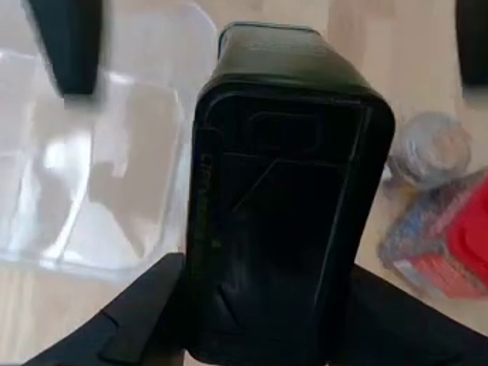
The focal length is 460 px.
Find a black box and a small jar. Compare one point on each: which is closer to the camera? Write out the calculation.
Black box: at (279, 188), depth: about 7.7 cm
Small jar: at (428, 150), depth: about 24.6 cm
Depths: 7.7 < 24.6
Answer: black box
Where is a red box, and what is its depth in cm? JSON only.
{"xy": [485, 229], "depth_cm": 21.6}
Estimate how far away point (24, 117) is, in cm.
28.5
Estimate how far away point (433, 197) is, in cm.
27.7
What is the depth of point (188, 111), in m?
0.296
